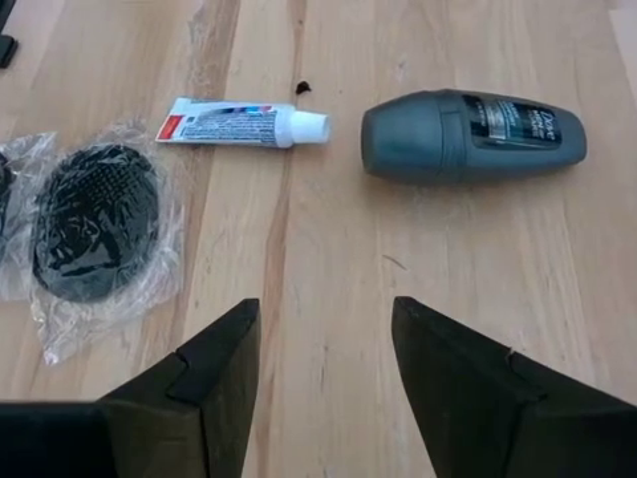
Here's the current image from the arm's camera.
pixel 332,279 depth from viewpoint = 21.6 cm.
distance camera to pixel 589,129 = 24.4 cm.
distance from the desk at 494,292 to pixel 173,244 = 16.3 cm.
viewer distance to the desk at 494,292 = 20.9 cm.
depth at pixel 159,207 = 23.2 cm.
